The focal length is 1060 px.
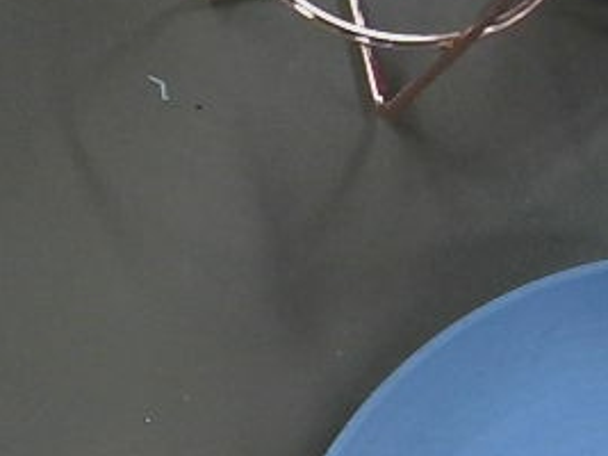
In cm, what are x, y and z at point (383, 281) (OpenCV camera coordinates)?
(2.1, 1.4, 28.6)

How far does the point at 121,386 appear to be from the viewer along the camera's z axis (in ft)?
0.88

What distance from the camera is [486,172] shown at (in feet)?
0.97

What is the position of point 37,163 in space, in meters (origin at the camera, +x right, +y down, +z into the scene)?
(-0.070, -0.017, 0.274)

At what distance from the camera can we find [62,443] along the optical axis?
0.861 feet

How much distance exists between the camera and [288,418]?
10.81 inches

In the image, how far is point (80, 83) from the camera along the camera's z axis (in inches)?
11.01

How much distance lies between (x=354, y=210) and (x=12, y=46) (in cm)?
10.1

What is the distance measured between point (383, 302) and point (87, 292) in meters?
0.08

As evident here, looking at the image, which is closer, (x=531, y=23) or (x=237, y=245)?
(x=237, y=245)

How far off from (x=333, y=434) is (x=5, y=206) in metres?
0.10

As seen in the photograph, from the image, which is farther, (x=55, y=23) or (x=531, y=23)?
(x=531, y=23)

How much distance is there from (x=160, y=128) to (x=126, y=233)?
0.03 m

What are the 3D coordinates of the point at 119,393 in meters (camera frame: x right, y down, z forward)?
(-0.047, 0.042, 0.267)

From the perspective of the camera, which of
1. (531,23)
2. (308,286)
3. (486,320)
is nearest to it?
(486,320)

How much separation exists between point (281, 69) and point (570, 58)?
83 millimetres

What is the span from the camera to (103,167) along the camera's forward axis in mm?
277

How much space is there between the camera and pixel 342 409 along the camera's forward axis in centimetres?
27.8

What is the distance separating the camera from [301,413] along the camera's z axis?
275 mm

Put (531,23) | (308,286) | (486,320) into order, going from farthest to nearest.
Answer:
(531,23) > (308,286) > (486,320)

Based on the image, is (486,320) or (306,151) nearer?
(486,320)

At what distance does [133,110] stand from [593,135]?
128 mm

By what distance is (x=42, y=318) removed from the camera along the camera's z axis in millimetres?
267
